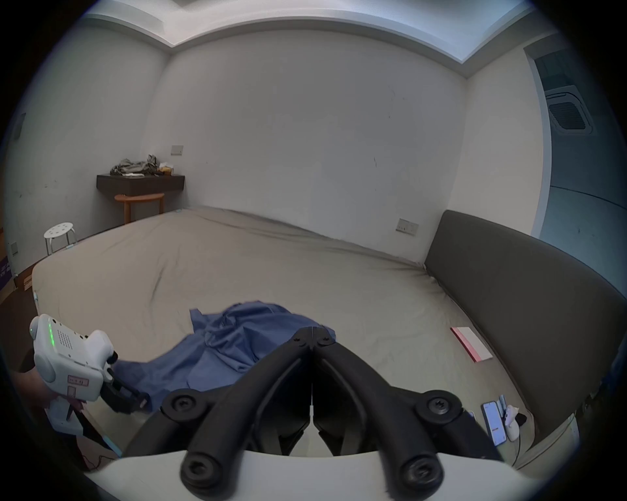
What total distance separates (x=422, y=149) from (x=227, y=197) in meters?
1.620

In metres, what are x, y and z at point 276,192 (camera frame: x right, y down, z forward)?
(-0.290, -0.452, 1.362)

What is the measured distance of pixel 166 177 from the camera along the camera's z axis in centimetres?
116.5

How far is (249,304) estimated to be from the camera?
0.426 meters

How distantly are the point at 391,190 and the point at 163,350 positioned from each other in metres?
1.490

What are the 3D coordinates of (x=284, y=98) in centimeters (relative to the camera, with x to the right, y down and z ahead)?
(-22.6, -118.0, 110.7)

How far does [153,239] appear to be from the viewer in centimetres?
68.0

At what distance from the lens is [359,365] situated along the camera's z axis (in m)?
0.068

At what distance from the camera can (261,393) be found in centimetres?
5.3

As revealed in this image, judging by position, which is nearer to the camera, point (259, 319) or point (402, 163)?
point (259, 319)

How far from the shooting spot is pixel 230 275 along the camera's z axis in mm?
635

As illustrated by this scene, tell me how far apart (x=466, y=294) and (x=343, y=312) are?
76.8 cm

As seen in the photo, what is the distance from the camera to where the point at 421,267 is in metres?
1.297

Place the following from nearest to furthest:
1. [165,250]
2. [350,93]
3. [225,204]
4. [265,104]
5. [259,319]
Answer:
1. [259,319]
2. [165,250]
3. [350,93]
4. [265,104]
5. [225,204]

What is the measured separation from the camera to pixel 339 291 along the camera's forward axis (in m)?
0.726

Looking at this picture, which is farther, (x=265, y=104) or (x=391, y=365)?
(x=265, y=104)

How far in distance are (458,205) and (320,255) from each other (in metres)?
1.099

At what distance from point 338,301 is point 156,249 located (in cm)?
81.0

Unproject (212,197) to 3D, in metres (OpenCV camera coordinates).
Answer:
(-0.886, -0.469, 1.429)

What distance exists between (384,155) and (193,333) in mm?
1459

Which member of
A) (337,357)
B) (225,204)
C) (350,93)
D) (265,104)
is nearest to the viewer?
(337,357)

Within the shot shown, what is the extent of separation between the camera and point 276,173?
1.312m

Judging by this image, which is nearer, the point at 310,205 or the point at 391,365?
the point at 391,365
